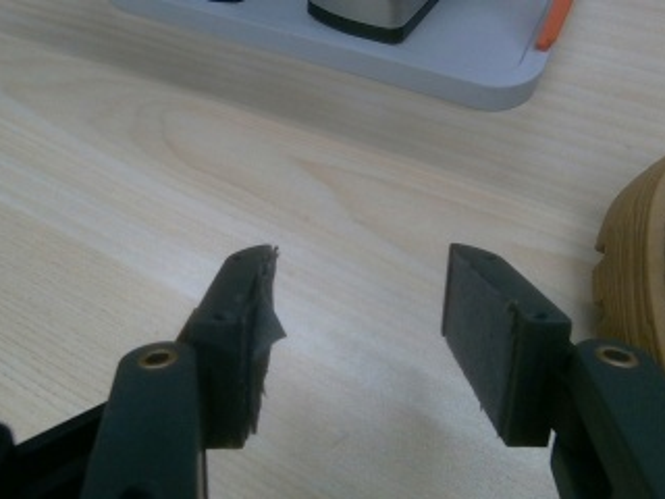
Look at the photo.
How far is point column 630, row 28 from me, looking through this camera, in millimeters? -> ~213mm
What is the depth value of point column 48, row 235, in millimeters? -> ~167mm
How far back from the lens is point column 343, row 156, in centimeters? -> ~18.1cm
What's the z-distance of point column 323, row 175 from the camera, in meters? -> ~0.176m
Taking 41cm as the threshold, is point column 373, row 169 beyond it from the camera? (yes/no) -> no
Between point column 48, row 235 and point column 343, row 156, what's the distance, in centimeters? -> ~11.7cm
